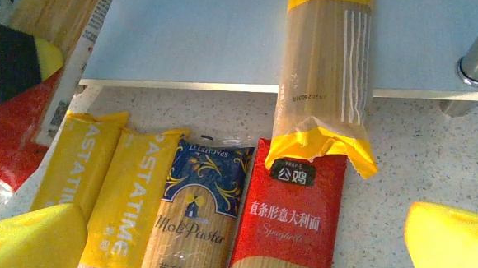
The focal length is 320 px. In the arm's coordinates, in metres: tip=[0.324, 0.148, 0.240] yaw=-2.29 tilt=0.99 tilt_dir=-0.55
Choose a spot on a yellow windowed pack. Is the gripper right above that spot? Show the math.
Yellow windowed pack: pixel (330, 39)
Spot straight below the gripper: (304, 257)
Offset right in the image ≈ 0.044 m
Offset up in the image ≈ 0.159 m
Image right, in the arm's axes = (cos(yaw), sin(yaw)) = (cos(-2.29), sin(-2.29)) = (-0.659, -0.752)
Image up, in the arm's axes = (-sin(yaw), cos(yaw)) = (0.752, -0.659)
Move = offset right · image right + offset up · image up = 0.044 · (-0.659, -0.752) + 0.159 · (0.752, -0.659) = (0.091, -0.138) m
New position = tip + move = (0.324, 0.148) + (0.091, -0.138) = (0.415, 0.010) m
Length of the move = √(0.091² + (-0.138)²) = 0.165 m
Lined up (within 0.02 m)? 0.165 ≥ 0.02, so no
